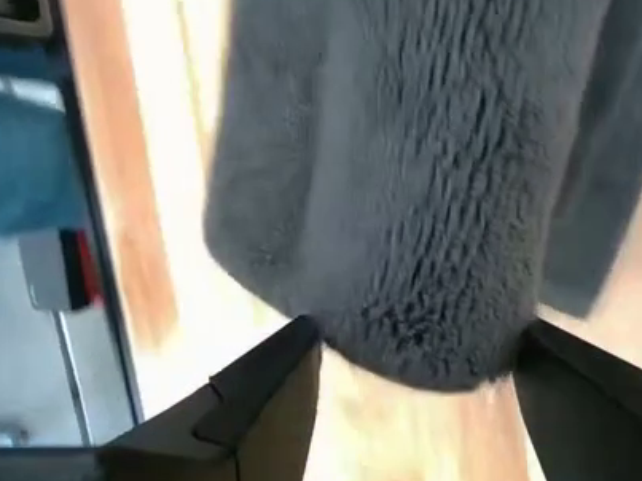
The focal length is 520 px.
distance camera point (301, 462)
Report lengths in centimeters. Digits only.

8.9

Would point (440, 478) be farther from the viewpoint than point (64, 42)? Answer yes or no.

No

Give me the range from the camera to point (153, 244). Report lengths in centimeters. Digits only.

28.2

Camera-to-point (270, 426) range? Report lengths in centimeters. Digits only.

6.8

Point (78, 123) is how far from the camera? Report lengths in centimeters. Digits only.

30.7

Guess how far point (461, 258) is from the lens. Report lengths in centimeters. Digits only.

9.1

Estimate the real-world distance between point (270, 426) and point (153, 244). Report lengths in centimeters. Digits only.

23.0

